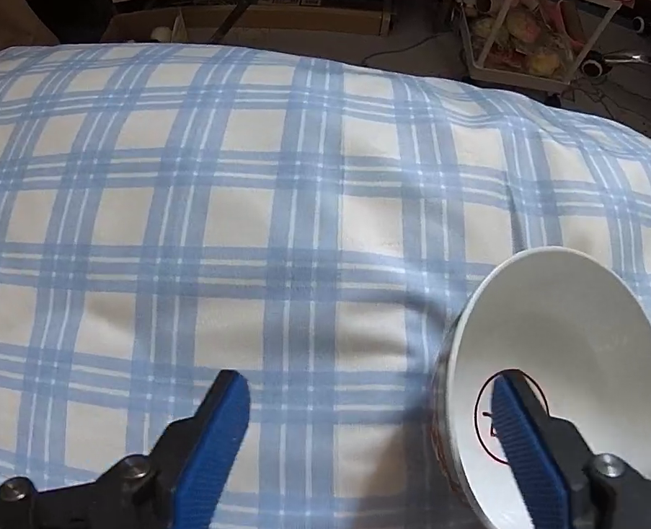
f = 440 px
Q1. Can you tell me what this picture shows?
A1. A two-fingered gripper is reaching over a checked cloth, with one finger in front of a bowl lying at the right and some clutter in the background.

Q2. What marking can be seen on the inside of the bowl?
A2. There is a red circle with some red marks inside it, partly hidden by a gripper finger.

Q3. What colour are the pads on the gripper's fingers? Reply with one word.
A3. Blue

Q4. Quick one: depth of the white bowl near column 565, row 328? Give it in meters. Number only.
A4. 0.165

